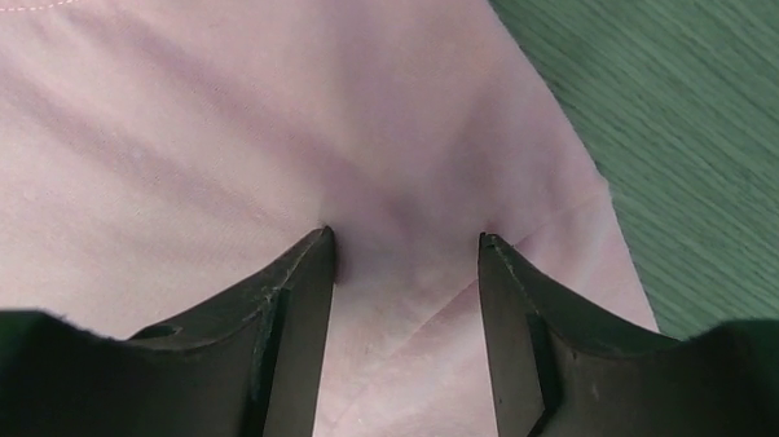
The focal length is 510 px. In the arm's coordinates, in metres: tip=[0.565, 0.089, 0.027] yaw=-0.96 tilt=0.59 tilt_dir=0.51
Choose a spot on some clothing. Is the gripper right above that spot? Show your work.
Clothing: at (251, 58)
Going straight down, the gripper lands at: (406, 239)
Gap right in the image: about -0.041 m
Gap up in the image: about 0.053 m
Image right, in the arm's axes = (cos(yaw), sin(yaw)) = (cos(-0.96), sin(-0.96)) = (0.574, -0.819)
Image up, in the arm's axes = (-sin(yaw), cos(yaw)) = (0.819, 0.574)
Move = gap right * image right + gap up * image up = -0.041 * (0.574, -0.819) + 0.053 * (0.819, 0.574) = (0.020, 0.064) m
Goal = tip + move = (0.565, 0.089) + (0.020, 0.064) = (0.585, 0.153) m
Distance to move = sqrt(0.020^2 + 0.064^2) = 0.067 m
Lined up (within 0.02 m)? 0.067 >= 0.02, so no
